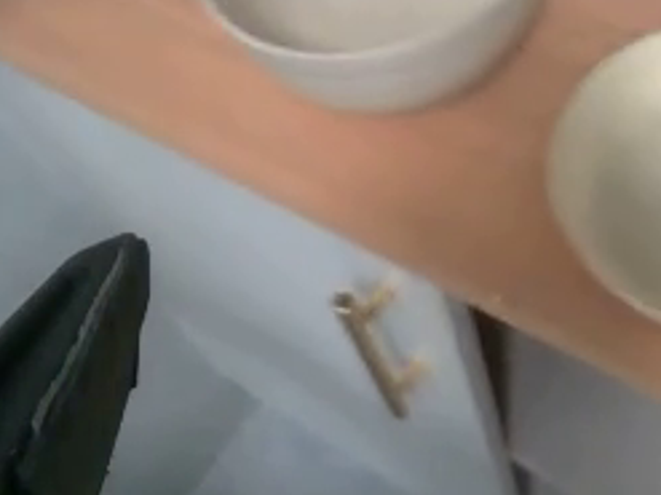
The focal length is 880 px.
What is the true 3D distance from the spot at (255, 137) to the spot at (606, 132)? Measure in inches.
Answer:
6.8 in
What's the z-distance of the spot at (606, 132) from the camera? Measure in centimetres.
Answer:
36.9 cm
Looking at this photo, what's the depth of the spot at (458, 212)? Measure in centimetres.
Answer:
38.6 cm
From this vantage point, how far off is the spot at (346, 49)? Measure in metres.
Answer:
0.419 m
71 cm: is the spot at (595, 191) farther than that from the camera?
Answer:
nope
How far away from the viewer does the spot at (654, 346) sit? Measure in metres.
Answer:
0.321 m
